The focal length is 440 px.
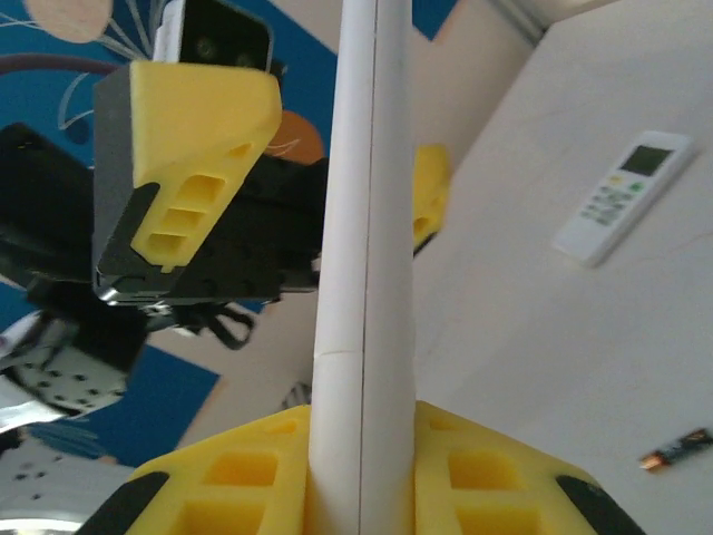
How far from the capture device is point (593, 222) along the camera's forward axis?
394mm

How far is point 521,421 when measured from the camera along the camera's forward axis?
0.370 meters

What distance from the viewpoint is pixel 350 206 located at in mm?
75

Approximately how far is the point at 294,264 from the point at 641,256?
0.305 m

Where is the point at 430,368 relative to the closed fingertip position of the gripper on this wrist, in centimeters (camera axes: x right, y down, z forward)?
(8.7, 8.3, 41.2)

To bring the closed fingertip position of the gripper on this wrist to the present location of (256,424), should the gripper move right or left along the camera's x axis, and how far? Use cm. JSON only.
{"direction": "left", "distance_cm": 1.9}

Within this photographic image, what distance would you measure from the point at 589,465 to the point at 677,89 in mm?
354

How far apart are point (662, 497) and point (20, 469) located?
49.8cm

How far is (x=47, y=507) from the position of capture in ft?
1.219

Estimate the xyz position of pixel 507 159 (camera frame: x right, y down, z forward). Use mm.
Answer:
(207, -146, 590)

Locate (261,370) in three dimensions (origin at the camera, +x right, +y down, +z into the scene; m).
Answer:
(-0.161, 0.178, 0.754)

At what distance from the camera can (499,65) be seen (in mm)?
727

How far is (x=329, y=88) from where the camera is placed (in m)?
0.660

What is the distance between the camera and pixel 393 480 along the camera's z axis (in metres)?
0.063

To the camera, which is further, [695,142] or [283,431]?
[695,142]

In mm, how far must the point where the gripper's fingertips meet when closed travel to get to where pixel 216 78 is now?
87

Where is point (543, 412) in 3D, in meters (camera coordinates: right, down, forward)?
(0.155, 0.119, 0.358)

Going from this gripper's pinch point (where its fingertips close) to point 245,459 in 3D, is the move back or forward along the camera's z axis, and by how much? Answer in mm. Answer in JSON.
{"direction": "back", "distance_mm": 23}

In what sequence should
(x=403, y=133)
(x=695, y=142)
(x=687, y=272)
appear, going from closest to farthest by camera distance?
(x=403, y=133) → (x=687, y=272) → (x=695, y=142)

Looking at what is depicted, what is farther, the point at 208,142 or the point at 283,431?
the point at 208,142

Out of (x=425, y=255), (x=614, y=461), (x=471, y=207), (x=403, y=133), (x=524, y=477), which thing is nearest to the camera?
(x=524, y=477)

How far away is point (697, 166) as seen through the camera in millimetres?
354

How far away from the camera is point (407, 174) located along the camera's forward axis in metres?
0.080

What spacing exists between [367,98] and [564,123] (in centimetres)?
53.0

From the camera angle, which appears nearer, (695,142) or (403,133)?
(403,133)

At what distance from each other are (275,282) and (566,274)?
1.064 ft
